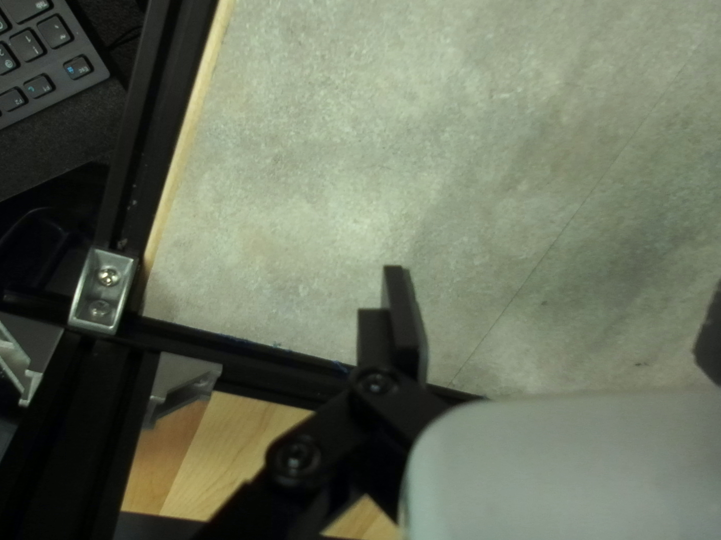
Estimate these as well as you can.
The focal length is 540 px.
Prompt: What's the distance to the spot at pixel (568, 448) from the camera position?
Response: about 7.4 cm

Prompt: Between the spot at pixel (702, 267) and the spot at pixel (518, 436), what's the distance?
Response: about 25.7 cm

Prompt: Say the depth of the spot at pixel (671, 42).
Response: about 21.2 cm

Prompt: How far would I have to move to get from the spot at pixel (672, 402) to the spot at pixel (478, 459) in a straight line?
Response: about 3.2 cm

